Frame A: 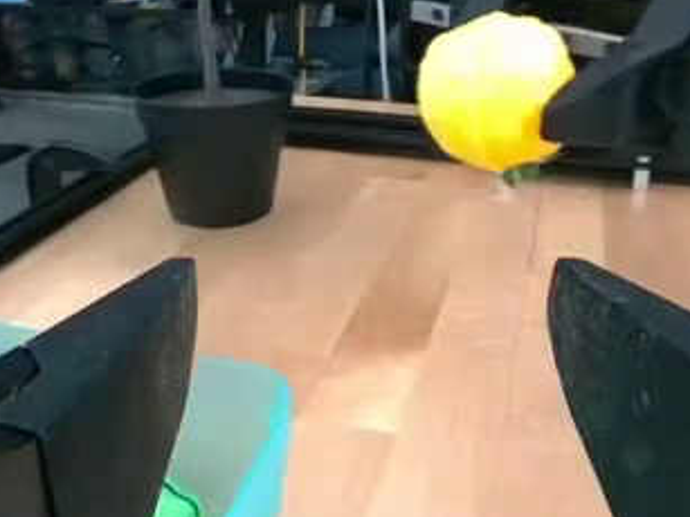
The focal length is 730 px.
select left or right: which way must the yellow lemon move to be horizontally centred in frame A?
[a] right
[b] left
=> b
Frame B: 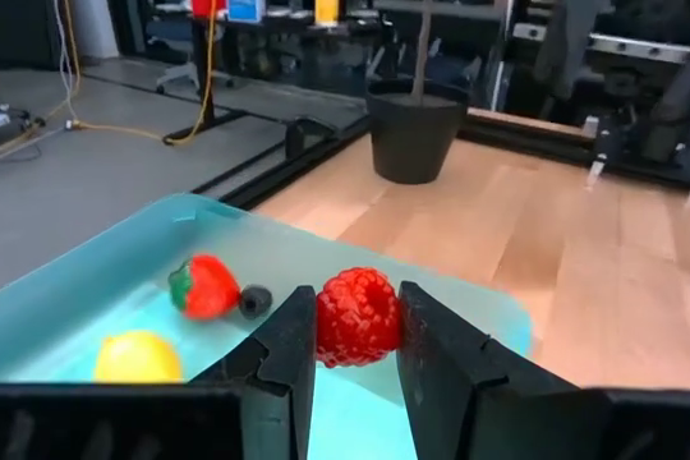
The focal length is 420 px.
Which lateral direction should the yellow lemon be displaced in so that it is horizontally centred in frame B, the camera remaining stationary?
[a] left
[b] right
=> b
